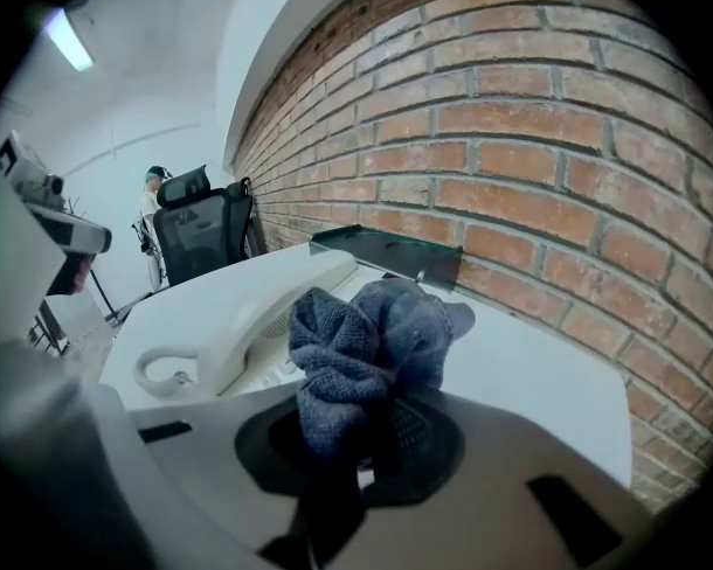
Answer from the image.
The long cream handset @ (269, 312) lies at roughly 14.2 centimetres from the camera.
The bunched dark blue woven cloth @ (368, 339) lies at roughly 8.5 centimetres from the camera.
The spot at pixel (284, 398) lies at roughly 7.1 centimetres from the camera.
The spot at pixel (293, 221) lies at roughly 73.4 centimetres from the camera.
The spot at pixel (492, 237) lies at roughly 21.8 centimetres from the camera.
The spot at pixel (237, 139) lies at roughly 104.1 centimetres from the camera.
